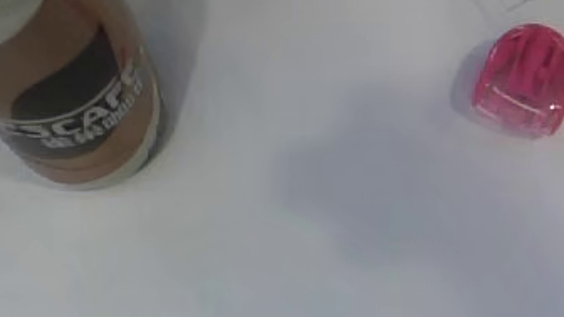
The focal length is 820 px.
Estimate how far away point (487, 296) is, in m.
0.316
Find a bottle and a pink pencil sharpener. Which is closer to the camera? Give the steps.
Bottle: pixel (29, 32), depth ~ 21.9 cm
Pink pencil sharpener: pixel (526, 88), depth ~ 32.1 cm
Depths: 21.9 < 32.1
Closer to the camera: bottle
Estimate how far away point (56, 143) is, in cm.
26.4
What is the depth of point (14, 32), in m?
0.216
